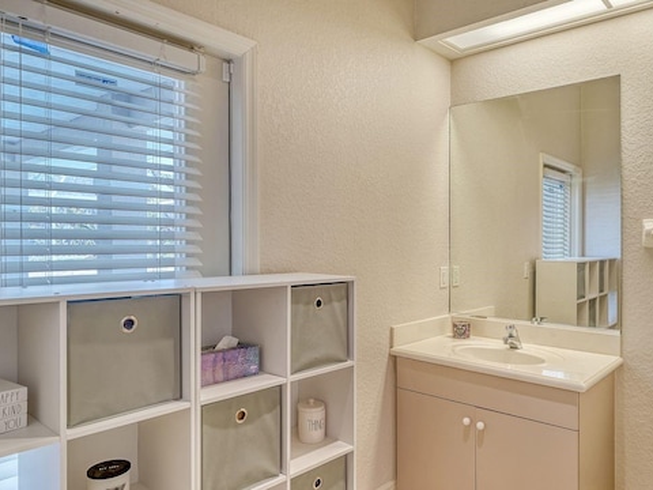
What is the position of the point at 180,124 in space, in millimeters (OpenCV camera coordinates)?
(-486, -404, 1691)

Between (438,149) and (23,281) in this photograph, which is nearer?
(23,281)

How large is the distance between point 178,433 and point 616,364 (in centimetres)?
175

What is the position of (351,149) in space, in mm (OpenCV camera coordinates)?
(112, -416, 2123)

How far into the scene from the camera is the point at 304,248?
6.35 ft

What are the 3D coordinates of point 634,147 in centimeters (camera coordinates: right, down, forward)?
(136, -43, 205)

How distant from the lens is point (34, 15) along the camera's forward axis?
137cm

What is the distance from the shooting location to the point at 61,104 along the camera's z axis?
4.74ft

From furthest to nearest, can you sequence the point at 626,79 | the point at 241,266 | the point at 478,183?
the point at 478,183 → the point at 626,79 → the point at 241,266

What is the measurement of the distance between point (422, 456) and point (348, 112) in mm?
1581

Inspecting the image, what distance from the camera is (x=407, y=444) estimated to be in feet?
7.47

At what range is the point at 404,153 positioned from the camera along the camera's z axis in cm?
239

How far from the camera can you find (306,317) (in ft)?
5.38

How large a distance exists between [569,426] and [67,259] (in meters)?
1.77

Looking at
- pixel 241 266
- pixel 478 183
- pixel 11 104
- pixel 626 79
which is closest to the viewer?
pixel 11 104

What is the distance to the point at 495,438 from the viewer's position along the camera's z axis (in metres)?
1.94

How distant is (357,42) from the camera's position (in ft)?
7.07

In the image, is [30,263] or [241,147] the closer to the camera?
[30,263]

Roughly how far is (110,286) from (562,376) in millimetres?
1563

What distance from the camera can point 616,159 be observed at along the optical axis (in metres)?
2.09

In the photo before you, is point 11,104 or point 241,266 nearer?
point 11,104

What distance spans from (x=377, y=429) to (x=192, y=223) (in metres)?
1.28

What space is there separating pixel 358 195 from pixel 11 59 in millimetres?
1277
